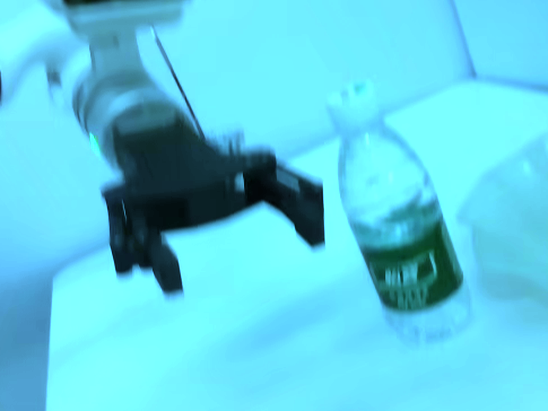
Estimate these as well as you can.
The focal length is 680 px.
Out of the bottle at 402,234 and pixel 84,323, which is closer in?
bottle at 402,234
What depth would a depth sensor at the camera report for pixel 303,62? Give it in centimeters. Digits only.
87.1
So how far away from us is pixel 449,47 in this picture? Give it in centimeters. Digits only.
90.3
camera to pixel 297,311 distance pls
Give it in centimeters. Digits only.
55.4
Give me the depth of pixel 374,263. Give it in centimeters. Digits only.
43.7
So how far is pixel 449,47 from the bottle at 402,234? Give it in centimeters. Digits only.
55.8
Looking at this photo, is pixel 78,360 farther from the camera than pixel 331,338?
yep
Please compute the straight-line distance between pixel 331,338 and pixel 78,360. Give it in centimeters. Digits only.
25.1
